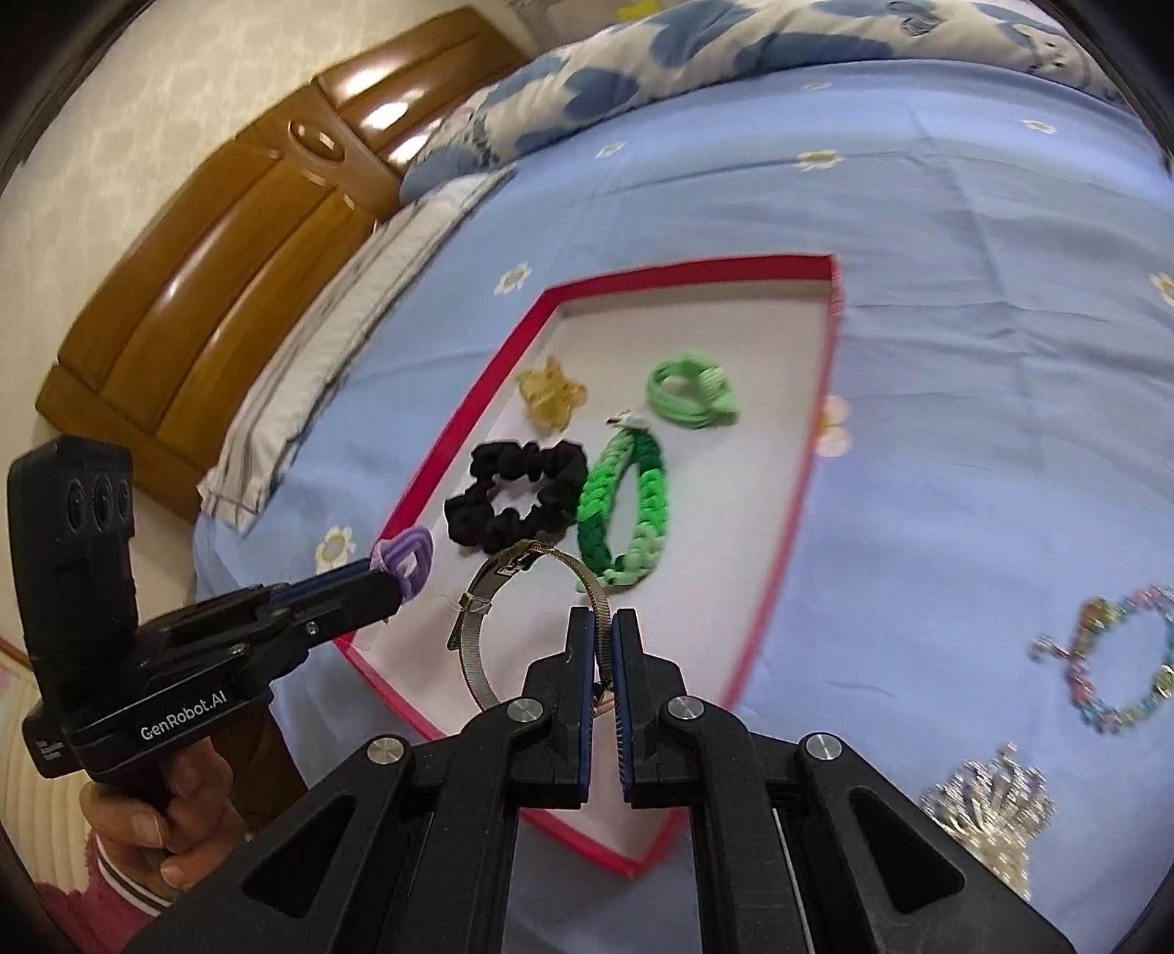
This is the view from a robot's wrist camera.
(1) From the point of view of a person staring straight into this camera, is the wooden headboard at (238, 299) toward their left or right?
Solution: right
(2) Should the operator aim the camera further right or left to push the wooden headboard at (238, 299) out of the frame sooner?
Solution: right
